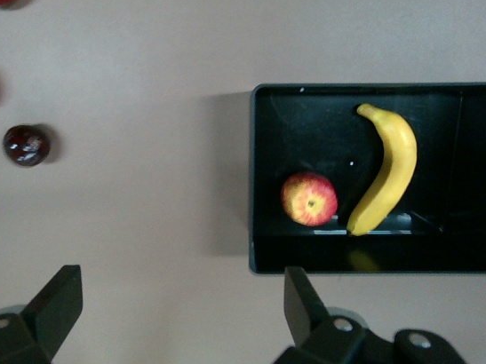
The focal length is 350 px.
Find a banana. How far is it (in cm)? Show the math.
Location: (388, 172)
Edge pixels: (379, 225), (388, 110)
Size in the image = sqrt((388 - 379)^2 + (225 - 110)^2) = 115 px
True size ≈ 16.4 cm
Depth = focal length * true size / size in the image = 350 * 16.4 / 115 = 49.9 cm
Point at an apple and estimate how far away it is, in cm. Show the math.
Location: (308, 199)
Edge pixels: (302, 171), (315, 226)
Size in the image = sqrt((315 - 302)^2 + (226 - 171)^2) = 57 px
True size ≈ 7.6 cm
Depth = focal length * true size / size in the image = 350 * 7.6 / 57 = 46.7 cm
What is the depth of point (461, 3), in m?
0.458
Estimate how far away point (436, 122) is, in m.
0.491
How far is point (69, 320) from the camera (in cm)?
13.9
